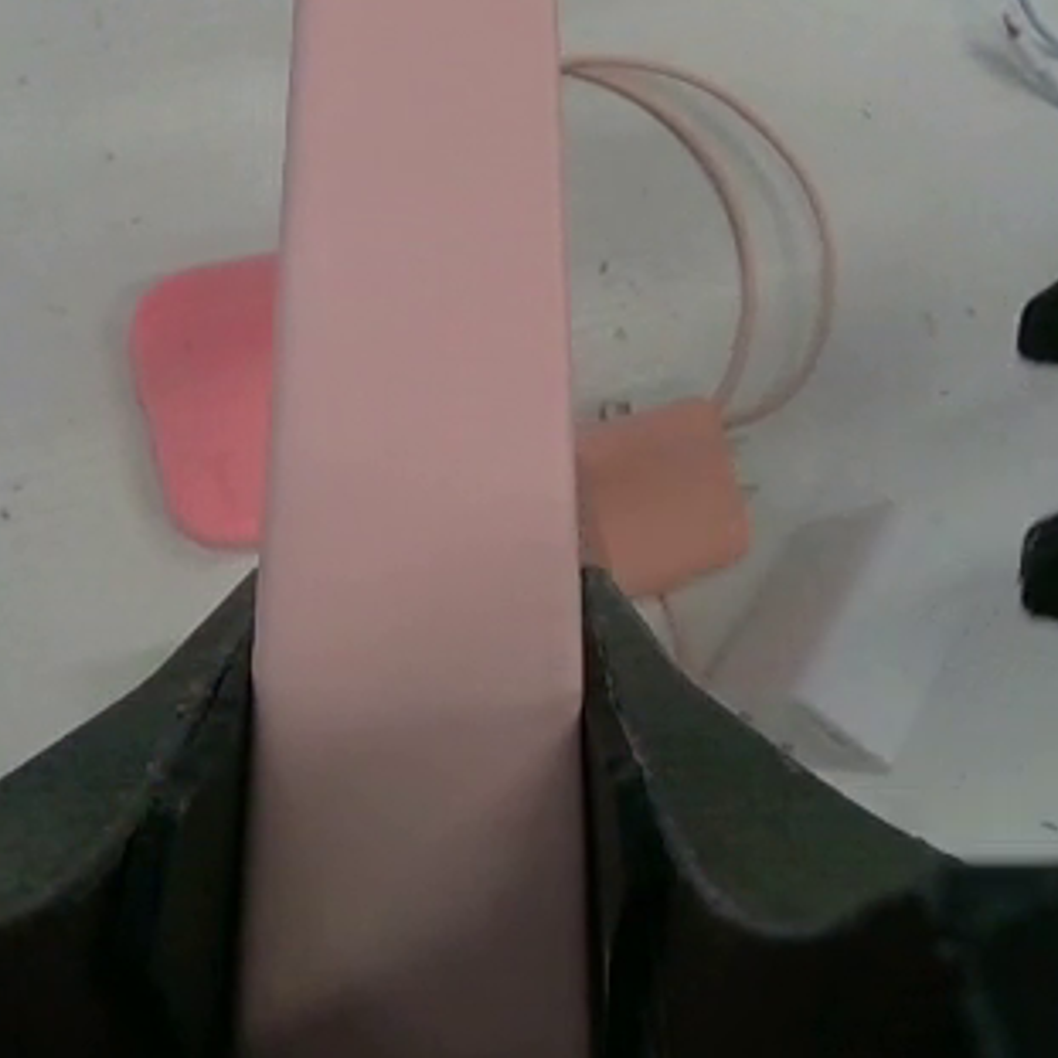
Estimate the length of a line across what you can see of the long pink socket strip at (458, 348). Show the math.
Physical size ~ 2.5 cm
Edges: (280, 348), (566, 348)
Size in the image = 566 - 280 = 286 px
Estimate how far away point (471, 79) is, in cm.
12.8
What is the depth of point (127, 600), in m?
0.301
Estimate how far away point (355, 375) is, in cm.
11.6
